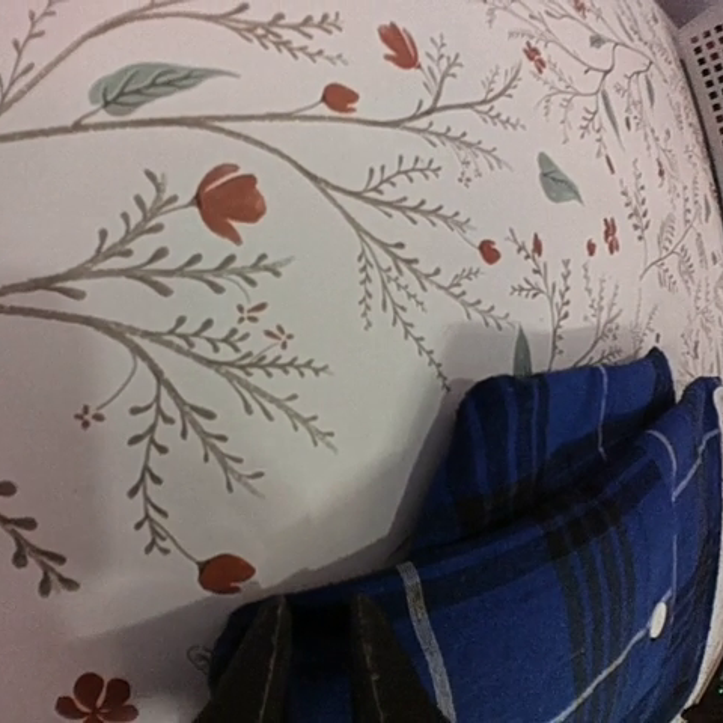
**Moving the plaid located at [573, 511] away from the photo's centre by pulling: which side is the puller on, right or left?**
right

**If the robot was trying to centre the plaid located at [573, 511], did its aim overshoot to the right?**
no

